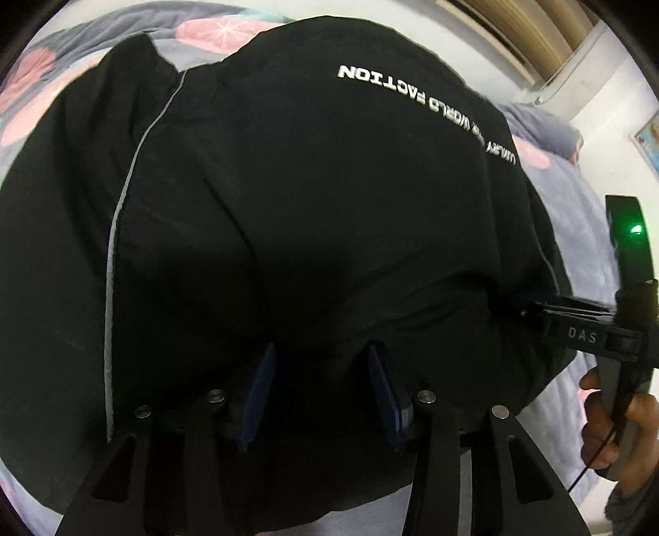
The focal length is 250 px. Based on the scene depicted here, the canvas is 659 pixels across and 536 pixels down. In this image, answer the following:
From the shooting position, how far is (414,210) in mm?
125

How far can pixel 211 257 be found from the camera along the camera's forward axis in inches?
4.34

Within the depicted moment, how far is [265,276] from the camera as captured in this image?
114 mm

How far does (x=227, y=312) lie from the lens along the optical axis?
0.113 m

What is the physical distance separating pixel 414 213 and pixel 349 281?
51 millimetres

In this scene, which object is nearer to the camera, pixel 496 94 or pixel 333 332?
pixel 333 332

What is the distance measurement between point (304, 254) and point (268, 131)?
6.5 centimetres

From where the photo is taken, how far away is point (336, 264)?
0.385 feet

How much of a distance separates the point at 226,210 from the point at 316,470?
0.137m

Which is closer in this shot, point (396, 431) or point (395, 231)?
point (396, 431)

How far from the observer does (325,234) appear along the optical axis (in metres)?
0.115

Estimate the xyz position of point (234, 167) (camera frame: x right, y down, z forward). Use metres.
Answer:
(-0.044, -0.055, 0.109)

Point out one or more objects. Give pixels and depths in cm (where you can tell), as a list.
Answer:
- large black garment [309,198]: 11.3 cm
- curtain [535,37]

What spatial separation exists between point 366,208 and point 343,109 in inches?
2.16

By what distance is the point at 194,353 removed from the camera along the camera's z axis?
10.5 cm

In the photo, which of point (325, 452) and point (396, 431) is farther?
point (325, 452)

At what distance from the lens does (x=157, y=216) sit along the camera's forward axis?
0.347 feet

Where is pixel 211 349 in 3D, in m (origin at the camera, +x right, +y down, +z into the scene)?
(-0.054, 0.032, 0.109)
